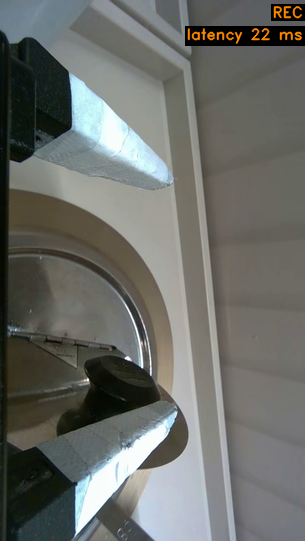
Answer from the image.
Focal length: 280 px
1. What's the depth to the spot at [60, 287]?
6.3 inches
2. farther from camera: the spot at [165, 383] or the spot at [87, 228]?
the spot at [165, 383]
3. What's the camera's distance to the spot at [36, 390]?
5.9 inches
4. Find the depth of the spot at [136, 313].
7.7 inches
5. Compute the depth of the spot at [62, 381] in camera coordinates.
6.3 inches
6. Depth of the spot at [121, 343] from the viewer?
7.5 inches
